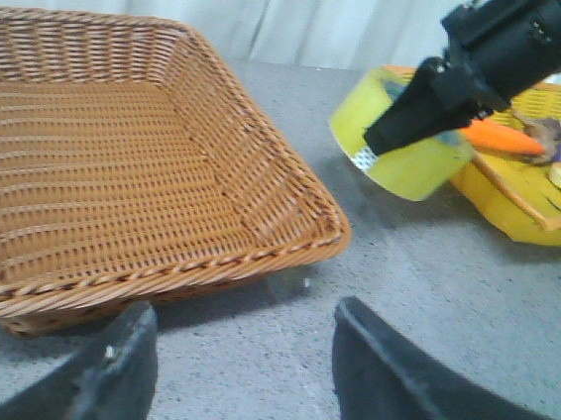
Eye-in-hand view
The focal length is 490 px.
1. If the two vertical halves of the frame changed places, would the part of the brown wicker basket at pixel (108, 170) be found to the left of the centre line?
No.
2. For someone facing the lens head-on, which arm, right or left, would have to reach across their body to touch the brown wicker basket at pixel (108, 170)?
Left.
